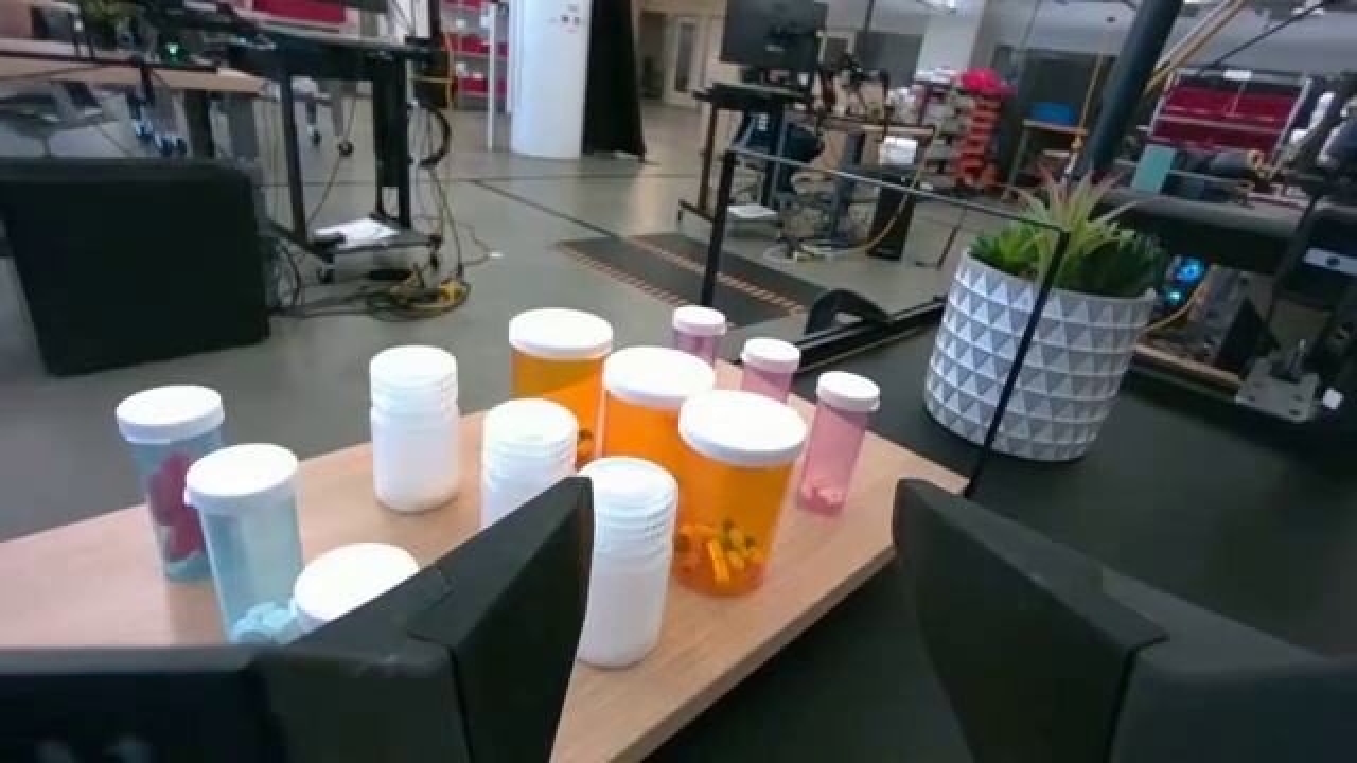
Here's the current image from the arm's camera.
Pulled directly away from the camera, would the white cap located at (166,414) lead the way ahead of the pinkish medicine bottle located at (844,393)? -> no
In a camera coordinate system whose z axis points into the scene, would the pinkish medicine bottle located at (844,393) sit at a higher z than the white cap located at (166,414)? -> yes
Of the two ends of the x-interval covering the white cap located at (166,414) and the pinkish medicine bottle located at (844,393), which, right or left, is set by the white cap located at (166,414)? -> left
If you nudge a selection box from the pinkish medicine bottle located at (844,393) to the white cap located at (166,414) on this image using arrow keys, do you press left or right? -> left
Is the right half of the image free of the white bottle located at (412,371)? -> yes
